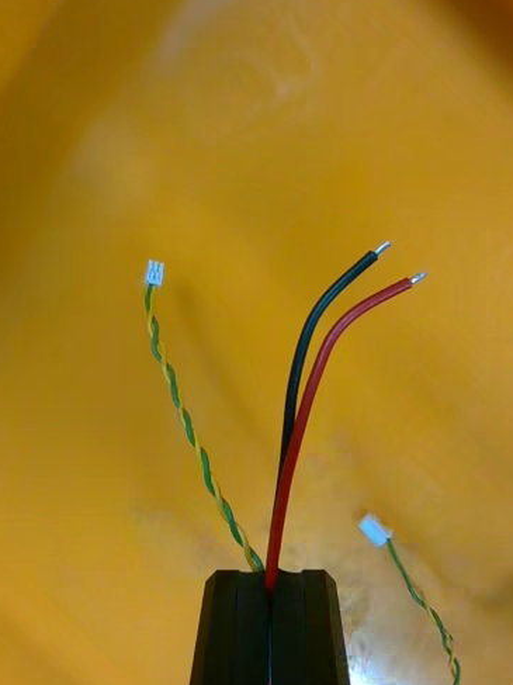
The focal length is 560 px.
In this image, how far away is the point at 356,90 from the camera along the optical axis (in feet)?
0.412

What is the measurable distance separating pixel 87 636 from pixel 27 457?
0.064 meters

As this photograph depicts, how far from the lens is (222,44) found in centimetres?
12.7

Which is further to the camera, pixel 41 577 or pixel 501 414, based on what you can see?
pixel 41 577

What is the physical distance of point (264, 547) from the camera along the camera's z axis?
16.4 cm

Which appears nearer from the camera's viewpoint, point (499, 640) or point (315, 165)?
point (315, 165)

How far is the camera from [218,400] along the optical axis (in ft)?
0.502

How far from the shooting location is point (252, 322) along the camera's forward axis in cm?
14.5

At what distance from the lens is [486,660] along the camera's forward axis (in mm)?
163

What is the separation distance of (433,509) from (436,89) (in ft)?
0.354

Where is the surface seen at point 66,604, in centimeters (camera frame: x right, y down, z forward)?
(-6.0, 8.3, 18.1)

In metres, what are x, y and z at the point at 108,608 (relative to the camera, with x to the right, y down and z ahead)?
(-0.046, 0.084, 0.179)

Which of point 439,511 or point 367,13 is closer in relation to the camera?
point 367,13

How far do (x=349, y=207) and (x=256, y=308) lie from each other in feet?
0.114

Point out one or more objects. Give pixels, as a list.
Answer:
- black-and-red cable (288,460)

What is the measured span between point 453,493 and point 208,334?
0.257 feet

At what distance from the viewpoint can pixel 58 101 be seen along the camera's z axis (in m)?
0.137

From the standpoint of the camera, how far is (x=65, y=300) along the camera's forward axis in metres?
0.152
